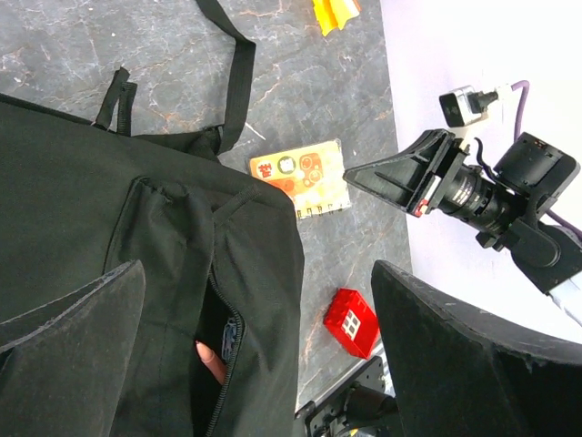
Q: Looking at this photo, what's the depth of pixel column 61, row 295, in inches?
A: 9.5
Q: Pixel column 45, row 333 is how far from the camera, in inches?
A: 3.0
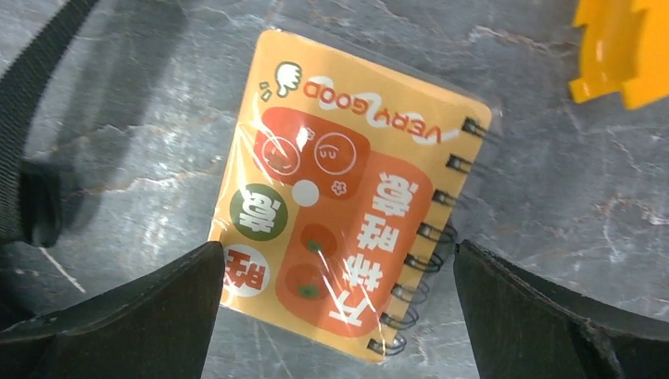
Q: Looking at this photo, what's the depth of pixel column 133, row 86, in inches?
A: 5.8
Q: Pixel column 202, row 355 is how far from the camera, in inches?
A: 4.9
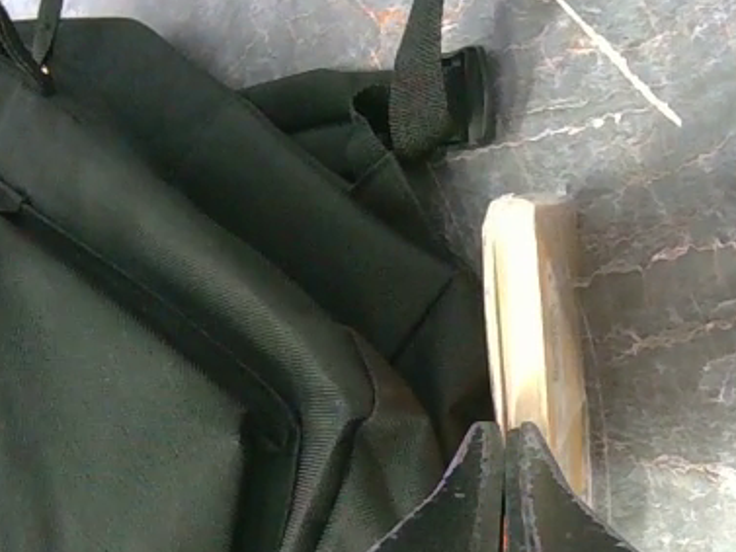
Q: Looking at this photo, what's the depth of pixel column 658, row 65, in inches?
A: 8.4
Q: Pixel column 656, row 291 is how far from the camera, in inches?
A: 8.7
